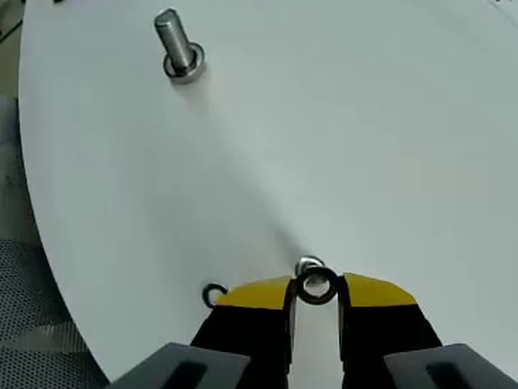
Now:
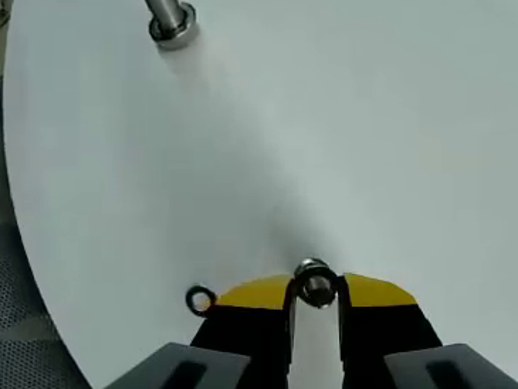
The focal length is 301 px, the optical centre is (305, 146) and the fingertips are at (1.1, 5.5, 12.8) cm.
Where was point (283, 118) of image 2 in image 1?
[279, 144]
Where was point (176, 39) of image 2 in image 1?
[188, 76]
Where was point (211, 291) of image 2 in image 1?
[225, 288]
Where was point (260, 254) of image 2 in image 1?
[265, 256]
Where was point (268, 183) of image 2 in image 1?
[269, 200]
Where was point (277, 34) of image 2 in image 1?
[273, 70]
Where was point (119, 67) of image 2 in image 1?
[135, 97]
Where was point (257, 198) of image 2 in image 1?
[261, 210]
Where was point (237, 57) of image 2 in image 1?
[240, 91]
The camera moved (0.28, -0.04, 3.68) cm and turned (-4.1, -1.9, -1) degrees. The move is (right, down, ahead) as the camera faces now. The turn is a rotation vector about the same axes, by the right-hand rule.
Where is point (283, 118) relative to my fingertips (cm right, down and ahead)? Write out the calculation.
Same point in image 1: (279, 144)
Lens distortion: small
Without the rotation = (279, 144) rotated by (4.1, 1.9, 1) degrees = (289, 122)
Disparity in x = 289 - 283 = 6 px, too small to triangulate
Depth by eye ≈ 18.1 cm
Right of the camera = (x - centre x) · depth / focal length = (283 - 305) · 18.1 / 301 = -1.3 cm
Down from the camera = (y - centre y) · depth / focal length = (118 - 146) · 18.1 / 301 = -1.7 cm
Offset = (right, down, depth) - fingertips = (-1.3, -1.7, 18.1) - (1.1, 5.5, 12.8) = (-2.4, -7.2, 5.3) cm
Would closing now pinch that exact spot? no
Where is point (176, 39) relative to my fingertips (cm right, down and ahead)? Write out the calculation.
Same point in image 1: (188, 76)
Lens distortion: too large to triangulate
Depth by eye ≈ 18.3 cm
Right of the camera ≈ -8.8 cm
Down from the camera ≈ -7.3 cm
Offset = (right, down, depth) - fingertips = (-8.8, -7.3, 18.3) - (1.1, 5.5, 12.8) = (-9.9, -12.8, 5.5) cm
Would closing now pinch that exact spot? no
